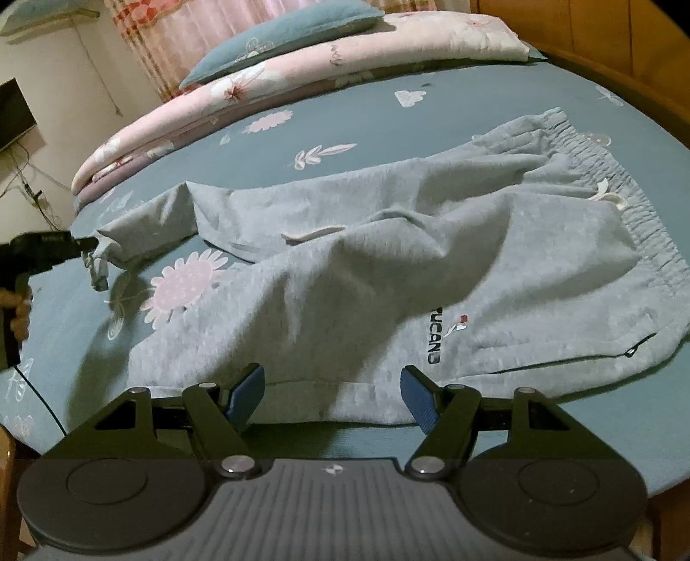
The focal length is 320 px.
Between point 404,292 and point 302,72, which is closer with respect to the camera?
point 404,292

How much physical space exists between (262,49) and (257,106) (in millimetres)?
203

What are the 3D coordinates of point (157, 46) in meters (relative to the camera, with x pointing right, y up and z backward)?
(-1.421, 1.995, -1.687)

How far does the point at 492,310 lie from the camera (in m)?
0.200

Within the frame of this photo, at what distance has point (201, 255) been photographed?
16.23 inches

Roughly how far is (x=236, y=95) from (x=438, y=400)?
1.035m

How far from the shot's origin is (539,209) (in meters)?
0.222

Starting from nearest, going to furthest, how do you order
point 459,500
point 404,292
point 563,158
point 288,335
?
point 459,500
point 288,335
point 404,292
point 563,158

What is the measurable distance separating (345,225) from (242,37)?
0.963m

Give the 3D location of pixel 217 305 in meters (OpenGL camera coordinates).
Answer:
(-0.067, -0.005, -0.175)

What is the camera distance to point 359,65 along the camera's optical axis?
29.16 inches

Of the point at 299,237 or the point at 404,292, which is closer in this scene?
the point at 404,292

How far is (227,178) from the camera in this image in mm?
571

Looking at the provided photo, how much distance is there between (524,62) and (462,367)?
39.93 inches

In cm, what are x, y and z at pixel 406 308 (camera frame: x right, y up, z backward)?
(5.0, -0.9, -21.9)

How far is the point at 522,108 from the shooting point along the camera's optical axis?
44.1 centimetres

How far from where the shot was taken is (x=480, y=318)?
19.8 centimetres

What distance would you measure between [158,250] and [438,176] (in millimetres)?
426

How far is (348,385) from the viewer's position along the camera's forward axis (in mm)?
211

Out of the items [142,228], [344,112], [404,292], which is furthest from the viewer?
[344,112]

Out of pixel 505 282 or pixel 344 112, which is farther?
pixel 344 112

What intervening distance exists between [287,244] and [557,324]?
261 millimetres

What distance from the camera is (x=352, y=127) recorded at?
0.550m
